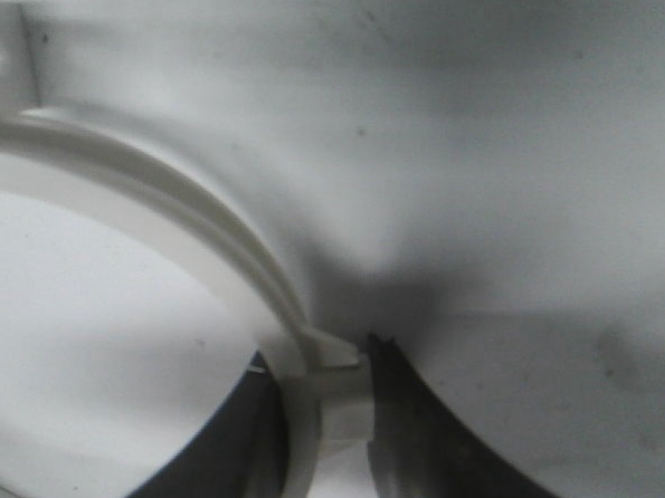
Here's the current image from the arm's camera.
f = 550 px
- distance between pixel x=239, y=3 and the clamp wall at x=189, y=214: 4.4 cm
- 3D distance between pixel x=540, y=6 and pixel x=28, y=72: 9.9 cm
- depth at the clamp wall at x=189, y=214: 9.1 cm
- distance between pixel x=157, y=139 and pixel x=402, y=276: 5.9 cm
